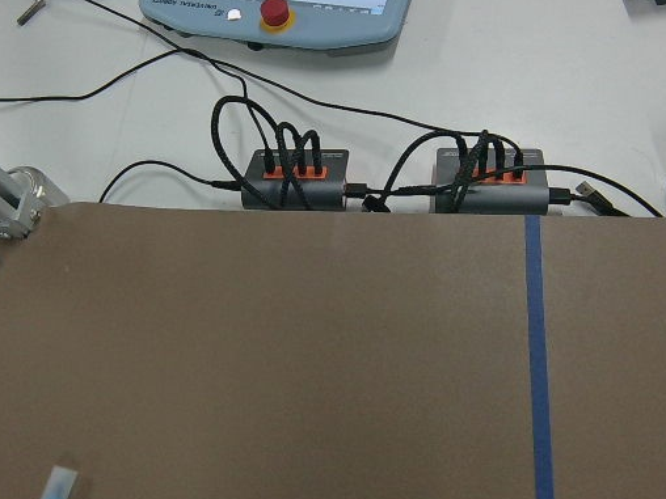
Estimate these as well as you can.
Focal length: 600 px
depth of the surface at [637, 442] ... 0.362 m
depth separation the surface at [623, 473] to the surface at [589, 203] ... 0.178 m
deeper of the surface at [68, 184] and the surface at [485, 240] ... The surface at [68, 184]
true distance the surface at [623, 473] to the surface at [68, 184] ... 0.547 m
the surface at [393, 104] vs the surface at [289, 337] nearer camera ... The surface at [289, 337]
